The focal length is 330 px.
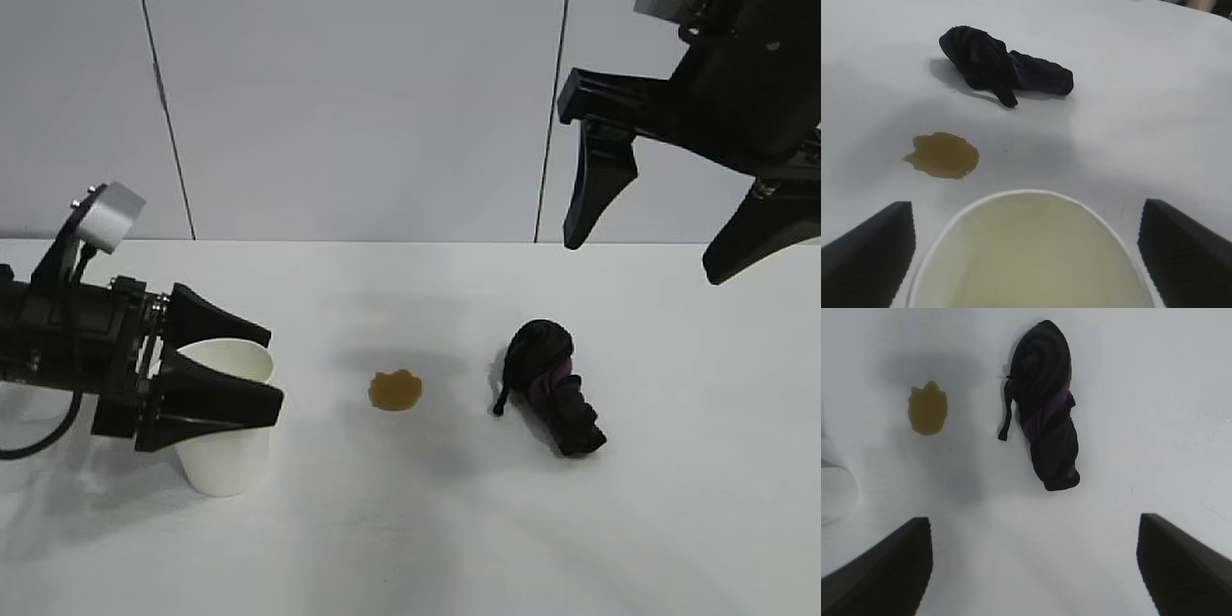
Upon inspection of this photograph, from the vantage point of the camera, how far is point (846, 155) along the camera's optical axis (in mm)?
208

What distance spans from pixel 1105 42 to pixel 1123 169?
0.218 m

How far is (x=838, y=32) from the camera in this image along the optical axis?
31.8cm

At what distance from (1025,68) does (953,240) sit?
7.35 inches

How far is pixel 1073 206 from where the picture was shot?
0.404ft

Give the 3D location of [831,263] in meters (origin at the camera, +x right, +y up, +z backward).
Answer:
(-0.047, -0.028, -0.079)

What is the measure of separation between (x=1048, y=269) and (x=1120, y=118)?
18.0 cm

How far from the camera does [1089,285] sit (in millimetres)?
129

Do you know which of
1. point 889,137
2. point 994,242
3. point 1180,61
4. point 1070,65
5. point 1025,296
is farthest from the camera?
point 1180,61

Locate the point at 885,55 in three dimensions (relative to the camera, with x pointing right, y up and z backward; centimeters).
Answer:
(-13.0, 8.0, -29.8)

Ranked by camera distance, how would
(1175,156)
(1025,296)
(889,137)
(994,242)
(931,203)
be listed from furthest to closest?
1. (1175,156)
2. (889,137)
3. (931,203)
4. (1025,296)
5. (994,242)

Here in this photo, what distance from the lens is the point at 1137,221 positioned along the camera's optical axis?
0.211 metres

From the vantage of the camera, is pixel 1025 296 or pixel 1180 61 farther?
pixel 1180 61

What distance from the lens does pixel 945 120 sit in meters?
0.245

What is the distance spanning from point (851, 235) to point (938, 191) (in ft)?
0.350

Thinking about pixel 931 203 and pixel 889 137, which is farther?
pixel 889 137

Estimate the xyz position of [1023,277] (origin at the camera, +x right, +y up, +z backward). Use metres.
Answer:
(-0.003, -0.059, -0.149)

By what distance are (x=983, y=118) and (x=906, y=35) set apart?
0.492ft

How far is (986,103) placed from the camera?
267mm

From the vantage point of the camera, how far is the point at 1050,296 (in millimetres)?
151

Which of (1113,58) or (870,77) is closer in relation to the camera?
(870,77)

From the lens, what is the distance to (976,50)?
259 mm

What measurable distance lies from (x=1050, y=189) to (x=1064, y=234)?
0.282 feet
